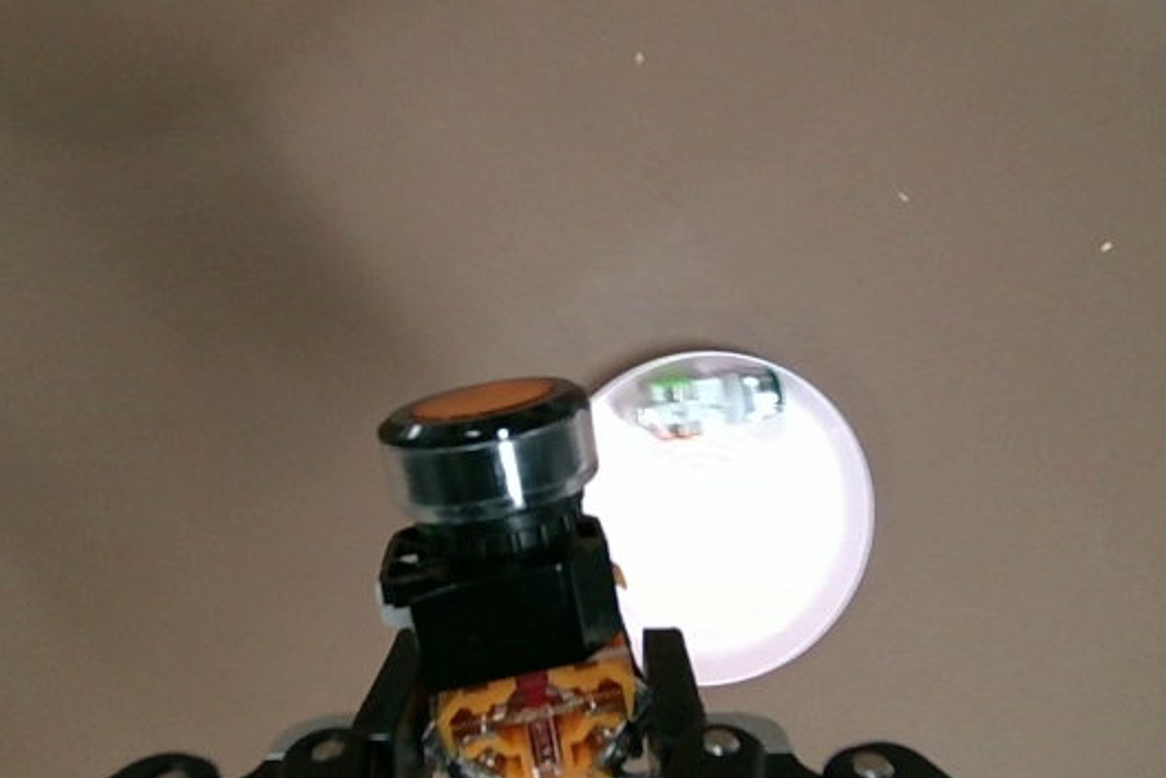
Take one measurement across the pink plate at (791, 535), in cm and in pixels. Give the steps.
Real span ≈ 18.6 cm
Edge pixels: (680, 352), (790, 660)
Span in pixels = √((790 − 680)² + (660 − 352)²) = 327 px
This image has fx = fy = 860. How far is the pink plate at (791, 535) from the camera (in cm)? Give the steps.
Depth = focal length × real span ÷ span in pixels = 860 × 18.6 ÷ 327 = 48.9 cm
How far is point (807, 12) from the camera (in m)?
0.467
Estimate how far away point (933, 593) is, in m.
0.500
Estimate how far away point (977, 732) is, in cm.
51.0
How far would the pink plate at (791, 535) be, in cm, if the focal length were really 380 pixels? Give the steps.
Depth = focal length × real span ÷ span in pixels = 380 × 18.6 ÷ 327 = 21.6 cm
